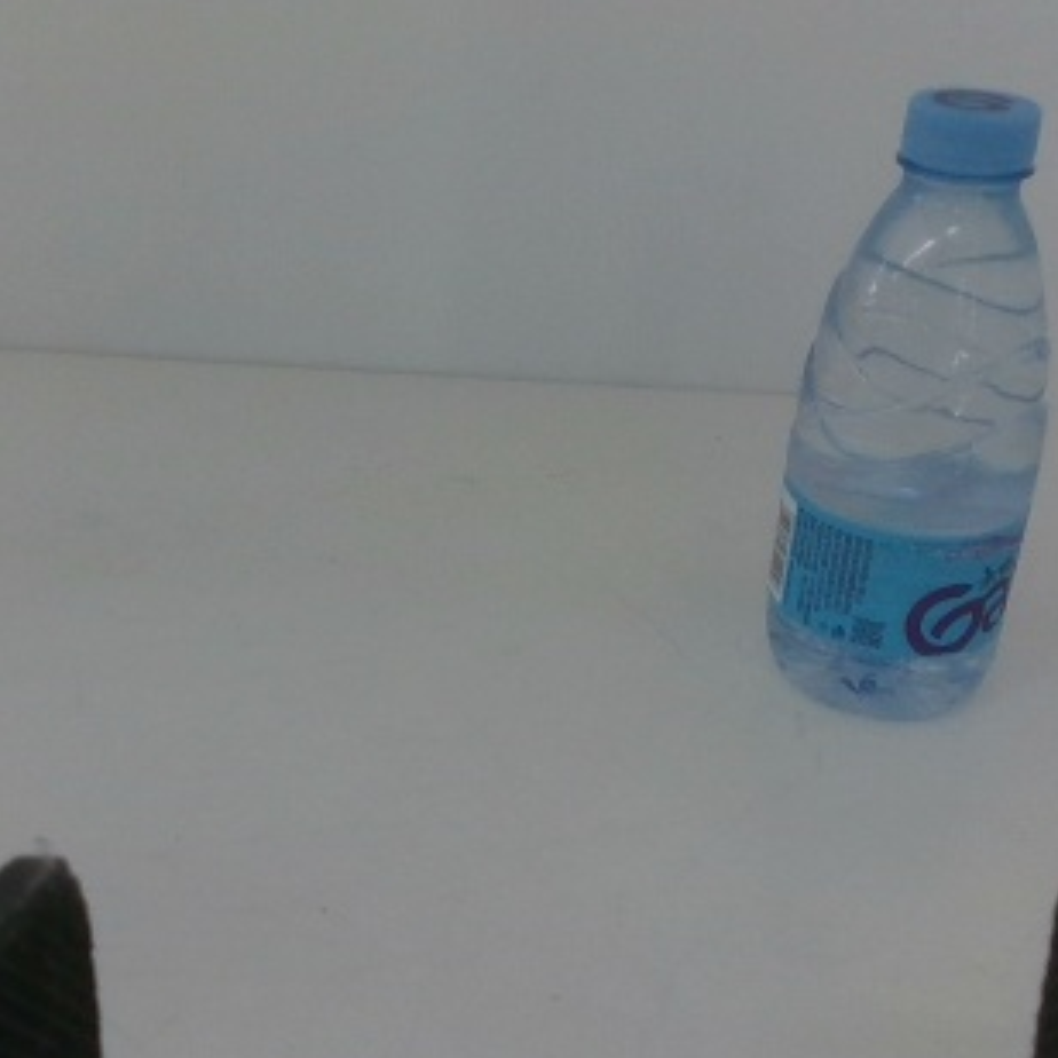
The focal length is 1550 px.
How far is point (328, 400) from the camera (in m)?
0.61
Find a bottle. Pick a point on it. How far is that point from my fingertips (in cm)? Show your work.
Where the fingertips would meet: pixel (573, 970), depth ≈ 11.9 cm
Bottle: pixel (918, 424), depth ≈ 38.7 cm
Forward = object depth - fingertip depth = 38.7 - 11.9 = 26.8 cm
Right of the fingertips ≈ 10.1 cm
Down from the fingertips ≈ -6.4 cm
Straight-line distance = √(forward² + right² + down²) = √(26.8² + 10.1² + (-6.4)²) = 29.3 cm
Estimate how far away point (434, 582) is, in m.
0.49
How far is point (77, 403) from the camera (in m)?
0.60
